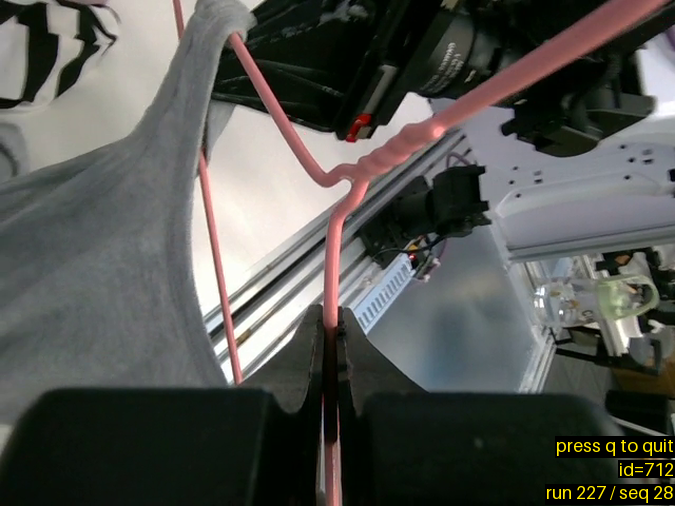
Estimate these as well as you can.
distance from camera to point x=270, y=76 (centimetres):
20.7
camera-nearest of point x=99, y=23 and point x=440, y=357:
point x=99, y=23
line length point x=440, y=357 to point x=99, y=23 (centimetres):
60.7
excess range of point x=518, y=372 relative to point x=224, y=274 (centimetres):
43.0
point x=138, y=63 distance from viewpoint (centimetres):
38.9
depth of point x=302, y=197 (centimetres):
51.2
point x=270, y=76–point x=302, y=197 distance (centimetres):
30.6
